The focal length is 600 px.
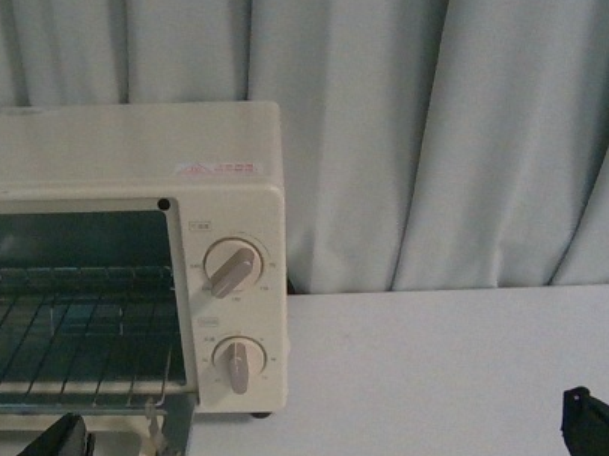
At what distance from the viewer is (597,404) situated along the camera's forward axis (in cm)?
9.5

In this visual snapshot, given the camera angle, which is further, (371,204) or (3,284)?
(371,204)

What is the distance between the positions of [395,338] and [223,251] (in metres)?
0.244

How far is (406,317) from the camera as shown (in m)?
0.574

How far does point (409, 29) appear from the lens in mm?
507

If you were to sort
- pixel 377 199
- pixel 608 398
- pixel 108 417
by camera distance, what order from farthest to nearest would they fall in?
pixel 377 199 > pixel 608 398 > pixel 108 417

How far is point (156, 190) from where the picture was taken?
345 millimetres

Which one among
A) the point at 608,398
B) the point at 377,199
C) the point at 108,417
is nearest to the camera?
the point at 108,417

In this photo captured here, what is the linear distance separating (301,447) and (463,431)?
0.403 feet

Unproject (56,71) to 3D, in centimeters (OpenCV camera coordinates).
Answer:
(-20.9, -13.3, 49.9)

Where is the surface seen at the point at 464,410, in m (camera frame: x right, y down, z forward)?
(0.124, 0.142, 0.463)

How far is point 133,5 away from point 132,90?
0.069 m

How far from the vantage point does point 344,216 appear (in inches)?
22.69

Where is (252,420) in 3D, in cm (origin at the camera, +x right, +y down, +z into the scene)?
(-4.0, 14.6, 43.9)

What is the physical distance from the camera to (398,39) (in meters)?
0.509

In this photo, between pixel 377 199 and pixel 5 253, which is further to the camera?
pixel 377 199

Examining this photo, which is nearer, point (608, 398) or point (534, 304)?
point (608, 398)

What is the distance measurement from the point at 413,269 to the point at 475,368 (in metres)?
0.127

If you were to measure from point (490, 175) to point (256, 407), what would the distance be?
0.999ft

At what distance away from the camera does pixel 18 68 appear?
502mm

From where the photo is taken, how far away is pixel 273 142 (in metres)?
0.420

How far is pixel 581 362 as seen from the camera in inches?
20.47

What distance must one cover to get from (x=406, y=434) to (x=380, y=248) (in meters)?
0.208
